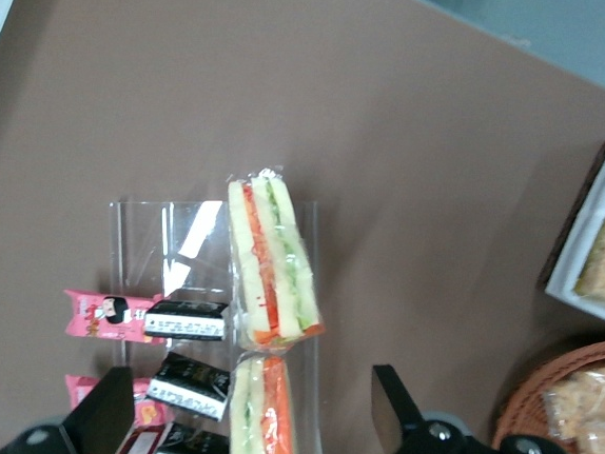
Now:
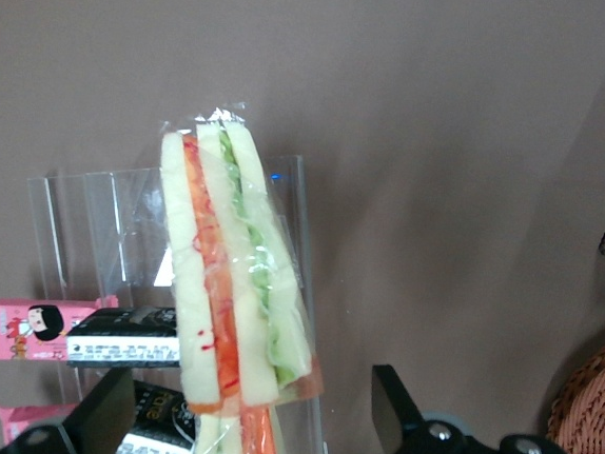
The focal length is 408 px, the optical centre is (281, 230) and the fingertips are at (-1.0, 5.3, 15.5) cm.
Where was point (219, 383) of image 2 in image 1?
[268, 326]
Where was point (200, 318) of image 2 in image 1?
[258, 290]
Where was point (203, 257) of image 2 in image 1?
[258, 258]
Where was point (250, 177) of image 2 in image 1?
[285, 213]
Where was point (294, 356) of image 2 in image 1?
[310, 314]
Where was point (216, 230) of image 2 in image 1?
[265, 243]
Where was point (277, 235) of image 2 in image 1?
[301, 249]
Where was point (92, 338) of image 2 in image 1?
[163, 316]
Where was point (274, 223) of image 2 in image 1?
[299, 242]
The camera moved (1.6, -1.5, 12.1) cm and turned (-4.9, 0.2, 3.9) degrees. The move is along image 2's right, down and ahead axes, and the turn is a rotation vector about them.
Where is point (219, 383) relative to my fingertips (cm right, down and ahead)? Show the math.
Same point in image 1: (268, 326)
Lens distortion: small
Corrected for the turn = (268, 326) rotated by (4.9, -0.2, -3.9) degrees = (272, 291)
Shift in y = 291 - 383 = -92 px
Pixels from centre = 291 - 230 = 61 px
Depth = (focal length × move down - pixels from centre × move ahead) / shift = (408 × (-1.5) - 61 × 12.1) / (-92) = (-612 - 738.1) / (-92) = -1350.1 / (-92) = 14.7 cm
Right of the camera = (x - centre x) × depth / focal length = (219 - 281) × 14.7 / 408 = -2.2 cm
Down from the camera = (y - centre y) × depth / focal length = (383 - 230) × 14.7 / 408 = 5.5 cm
From the fingertips = (right, down, depth) - fingertips = (-2.2, 5.5, 14.7) - (-1.0, 5.3, 15.5) = (-1.2, 0.2, -0.8) cm
Is that point where the fingertips would close? yes
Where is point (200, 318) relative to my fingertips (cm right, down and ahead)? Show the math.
Same point in image 1: (258, 290)
Lens distortion: small
Corrected for the turn = (258, 290) rotated by (4.9, -0.2, -3.9) degrees = (260, 256)
Shift in y = 256 - 318 = -62 px
Pixels from centre = 256 - 230 = 26 px
Depth = (focal length × move down - pixels from centre × move ahead) / shift = (408 × (-1.5) - 26 × 12.1) / (-62) = (-612 - 314.6) / (-62) = -926.6 / (-62) = 14.9 cm
Right of the camera = (x - centre x) × depth / focal length = (200 - 281) × 14.9 / 408 = -3.0 cm
Down from the camera = (y - centre y) × depth / focal length = (318 - 230) × 14.9 / 408 = 3.2 cm
From the fingertips = (right, down, depth) - fingertips = (-3.0, 3.2, 14.9) - (-1.0, 5.3, 15.5) = (-2.0, -2.1, -0.6) cm
Is that point where the fingertips would close? no
